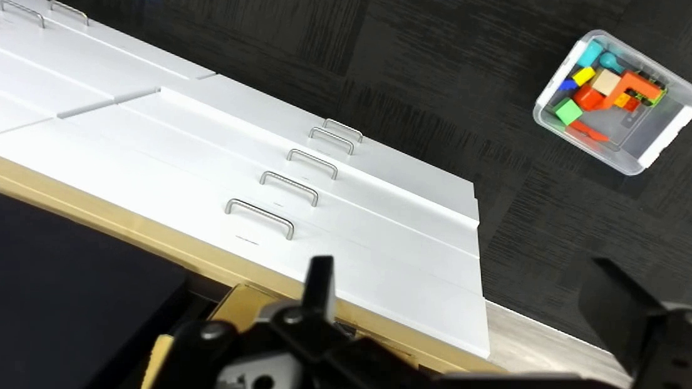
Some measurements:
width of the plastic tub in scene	1 ft
